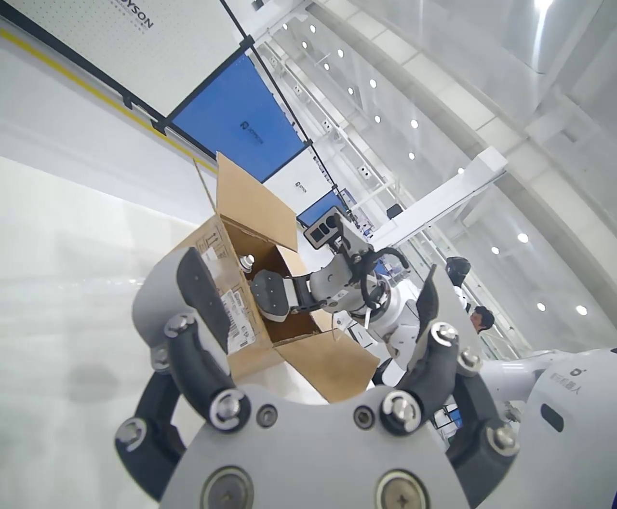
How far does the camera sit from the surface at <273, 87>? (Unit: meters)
2.550 m
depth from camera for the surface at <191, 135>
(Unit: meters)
2.257 m
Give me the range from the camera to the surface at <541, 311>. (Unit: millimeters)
4853 mm
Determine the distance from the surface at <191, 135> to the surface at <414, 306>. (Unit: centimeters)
269.4 cm
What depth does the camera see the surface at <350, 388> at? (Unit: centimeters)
31.2 cm
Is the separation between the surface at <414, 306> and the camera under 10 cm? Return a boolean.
false
